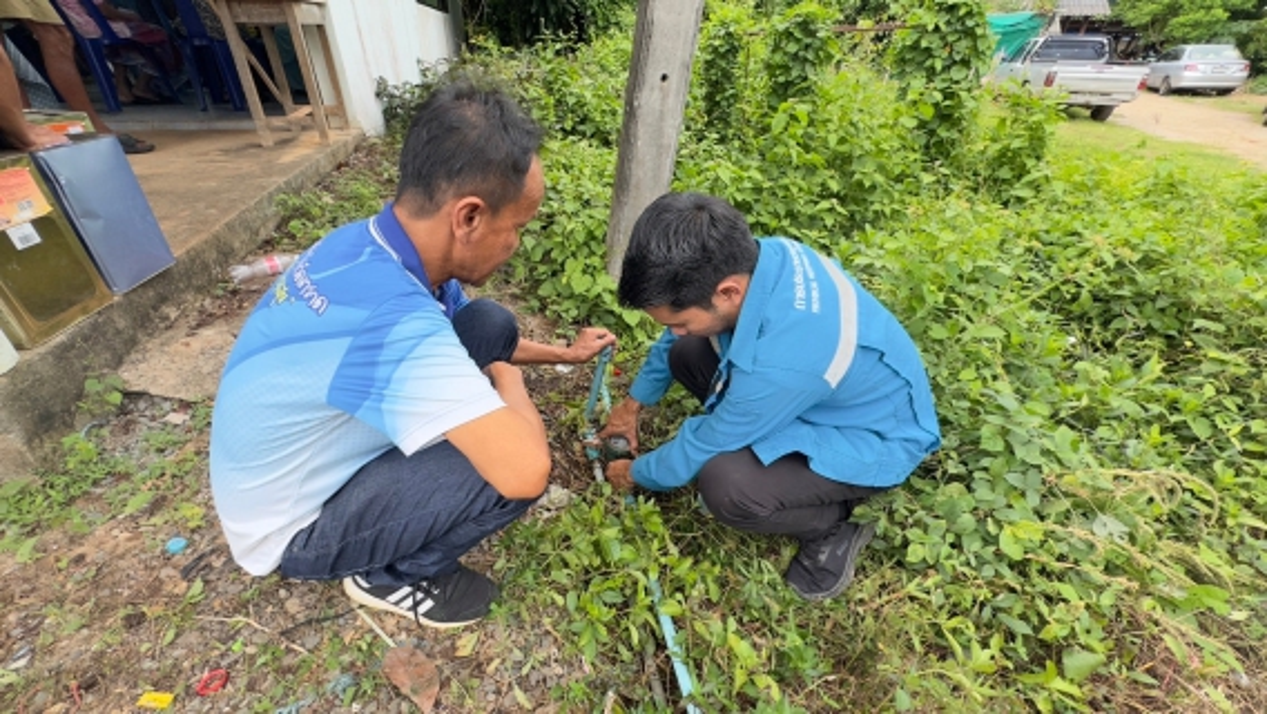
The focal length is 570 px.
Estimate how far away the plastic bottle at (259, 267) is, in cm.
266.6
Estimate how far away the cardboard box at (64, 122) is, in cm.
231.1
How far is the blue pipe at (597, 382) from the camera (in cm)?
247.7
